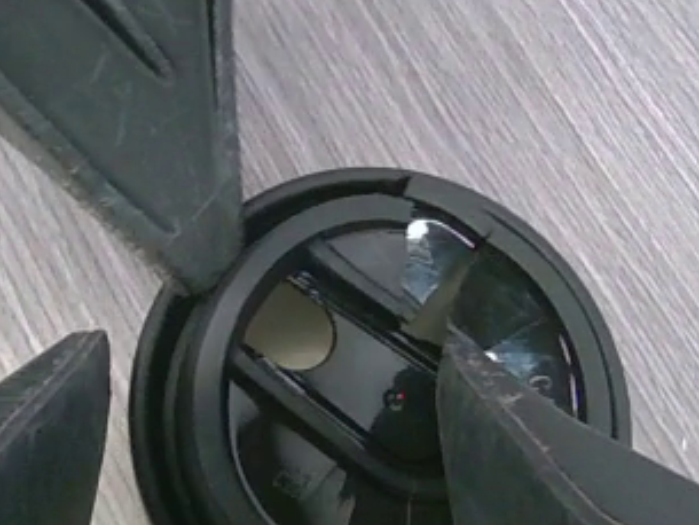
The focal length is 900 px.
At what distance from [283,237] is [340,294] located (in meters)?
0.014

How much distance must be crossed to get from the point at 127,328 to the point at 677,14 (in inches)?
8.56

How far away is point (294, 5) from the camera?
291 millimetres

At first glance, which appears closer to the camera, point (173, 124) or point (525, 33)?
point (173, 124)

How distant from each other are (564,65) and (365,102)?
0.071 meters

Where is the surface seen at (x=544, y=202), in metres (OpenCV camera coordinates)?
(0.060, -0.019, 0.283)

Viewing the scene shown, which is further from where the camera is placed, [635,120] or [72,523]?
[635,120]

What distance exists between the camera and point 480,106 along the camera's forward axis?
29.1 centimetres

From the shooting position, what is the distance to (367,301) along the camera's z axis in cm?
15.3

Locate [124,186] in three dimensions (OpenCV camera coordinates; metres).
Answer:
(-0.036, -0.012, 0.141)

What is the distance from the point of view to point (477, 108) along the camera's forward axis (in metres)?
0.291

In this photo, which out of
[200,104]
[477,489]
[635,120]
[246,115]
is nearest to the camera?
[477,489]

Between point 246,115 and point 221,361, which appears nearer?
point 221,361

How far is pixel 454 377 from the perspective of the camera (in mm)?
141

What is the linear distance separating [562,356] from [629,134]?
0.159 meters

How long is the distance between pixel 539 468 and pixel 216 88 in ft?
0.274

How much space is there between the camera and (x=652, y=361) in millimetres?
272

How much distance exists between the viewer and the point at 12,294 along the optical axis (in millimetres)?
242

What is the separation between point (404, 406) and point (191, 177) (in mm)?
51

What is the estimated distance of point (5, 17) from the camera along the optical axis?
12.4cm

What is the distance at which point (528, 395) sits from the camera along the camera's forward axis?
120mm

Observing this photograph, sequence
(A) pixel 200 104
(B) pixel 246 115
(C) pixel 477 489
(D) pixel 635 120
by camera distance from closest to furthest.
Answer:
(C) pixel 477 489 → (A) pixel 200 104 → (B) pixel 246 115 → (D) pixel 635 120

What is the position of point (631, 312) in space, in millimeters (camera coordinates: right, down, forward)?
(84, 15, 276)
